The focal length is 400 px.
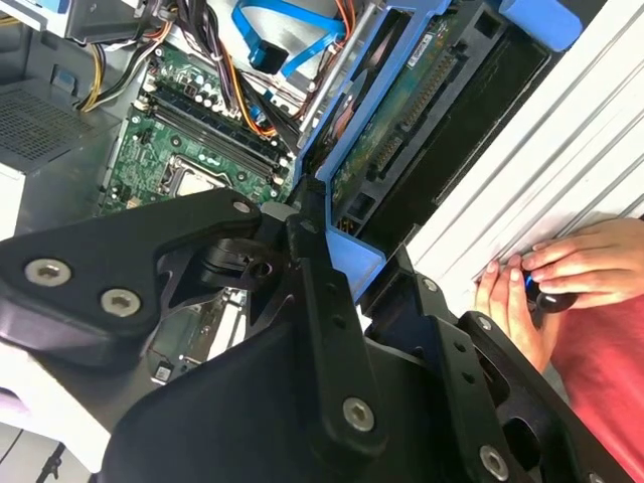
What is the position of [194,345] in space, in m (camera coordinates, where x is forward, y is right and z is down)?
(0.434, -0.137, 0.117)

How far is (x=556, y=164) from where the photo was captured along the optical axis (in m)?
0.428

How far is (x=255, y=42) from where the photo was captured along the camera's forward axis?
0.200m

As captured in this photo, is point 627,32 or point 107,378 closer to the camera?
point 107,378

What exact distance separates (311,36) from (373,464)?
385 millimetres

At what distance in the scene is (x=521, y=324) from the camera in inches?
18.51

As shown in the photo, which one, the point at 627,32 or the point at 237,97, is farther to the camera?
the point at 627,32

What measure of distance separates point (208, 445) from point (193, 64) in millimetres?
385

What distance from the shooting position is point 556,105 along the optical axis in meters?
0.397

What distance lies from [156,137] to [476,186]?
349mm

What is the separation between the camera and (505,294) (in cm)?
47.4

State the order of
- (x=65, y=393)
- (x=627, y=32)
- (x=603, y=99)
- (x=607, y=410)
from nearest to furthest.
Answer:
(x=65, y=393)
(x=627, y=32)
(x=603, y=99)
(x=607, y=410)

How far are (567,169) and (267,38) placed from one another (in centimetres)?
34.3

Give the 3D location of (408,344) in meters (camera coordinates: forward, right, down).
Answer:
(0.110, 0.024, 0.029)

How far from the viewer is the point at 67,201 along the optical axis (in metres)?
0.383

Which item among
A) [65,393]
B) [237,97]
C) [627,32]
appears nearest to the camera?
[65,393]

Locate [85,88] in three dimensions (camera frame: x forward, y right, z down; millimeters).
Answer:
(397, -237, -152)

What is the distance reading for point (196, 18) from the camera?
0.942ft

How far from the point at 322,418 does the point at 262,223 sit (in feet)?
0.219

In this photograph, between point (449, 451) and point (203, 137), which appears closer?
point (449, 451)

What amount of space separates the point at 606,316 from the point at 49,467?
5.228 ft

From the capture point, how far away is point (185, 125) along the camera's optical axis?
397mm

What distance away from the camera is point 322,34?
1.222 feet
